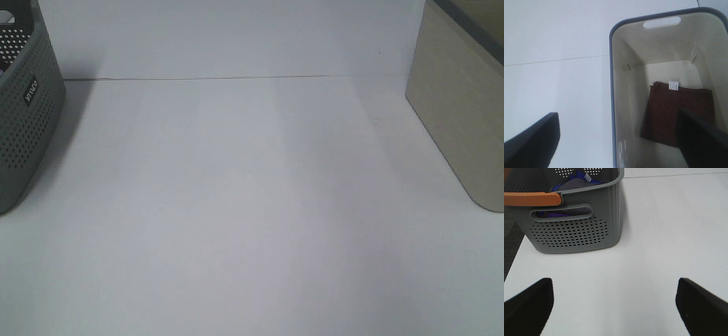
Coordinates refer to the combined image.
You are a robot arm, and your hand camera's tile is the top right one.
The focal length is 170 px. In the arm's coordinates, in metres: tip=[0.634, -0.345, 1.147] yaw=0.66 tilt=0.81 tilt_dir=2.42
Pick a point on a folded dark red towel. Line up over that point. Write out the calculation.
Folded dark red towel: at (672, 112)
Spot straight below the gripper: (641, 149)
Gap right in the image ~ 0.093 m
Gap up in the image ~ 0.095 m
Image right, in the arm's axes = (cos(yaw), sin(yaw)) = (cos(0.66), sin(0.66)) = (0.790, 0.613)
Image up, in the arm's axes = (-sin(yaw), cos(yaw)) = (-0.613, 0.790)
Move = gap right * image right + gap up * image up = 0.093 * (0.790, 0.613) + 0.095 * (-0.613, 0.790) = (0.015, 0.132) m
New position = tip + move = (0.634, -0.345) + (0.015, 0.132) = (0.649, -0.213) m
Length of the move = sqrt(0.015**2 + 0.132**2) = 0.133 m
Lined up to begin with (within 0.02 m)? 0.133 >= 0.02, so no
